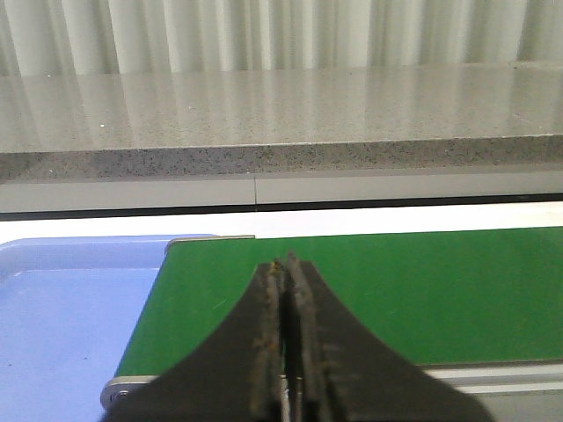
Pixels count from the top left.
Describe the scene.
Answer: A flat green panel with a pale rim lies beside a light blue surface. Behind them is a speckled grey-brown ledge, with pale vertical folds or panels at the top. A dark, blurry shape sticks up from the bottom edge in the middle.
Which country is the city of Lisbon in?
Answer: Lisbon is in Portugal.
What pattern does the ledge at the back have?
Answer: It has a fine, speckled, stone-like pattern.
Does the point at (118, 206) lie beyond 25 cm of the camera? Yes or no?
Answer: Yes
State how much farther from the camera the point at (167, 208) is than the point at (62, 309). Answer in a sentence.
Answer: How much farther the point at (167, 208) is than the point at (62, 309) from the camera: 17.1 cm.
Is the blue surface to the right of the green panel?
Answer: No, it's on the left.
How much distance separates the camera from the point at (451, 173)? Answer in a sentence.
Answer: From where the picture was taken, the point at (451, 173) is about 54.4 cm away.
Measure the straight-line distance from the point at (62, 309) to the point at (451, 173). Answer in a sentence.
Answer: In the real scene, the point at (62, 309) and the point at (451, 173) are separated by 45.2 cm, point to point.
